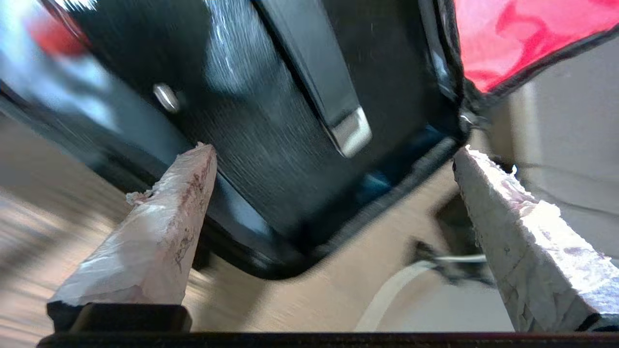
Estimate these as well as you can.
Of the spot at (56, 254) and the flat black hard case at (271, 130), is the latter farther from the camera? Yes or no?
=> no
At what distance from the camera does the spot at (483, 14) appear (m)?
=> roughly 0.218 meters
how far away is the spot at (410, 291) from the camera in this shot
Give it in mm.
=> roughly 680 millimeters
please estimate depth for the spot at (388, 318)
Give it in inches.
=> roughly 26.9 inches
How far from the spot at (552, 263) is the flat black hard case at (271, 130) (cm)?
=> roughly 15.4 centimeters
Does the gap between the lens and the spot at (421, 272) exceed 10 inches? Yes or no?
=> yes
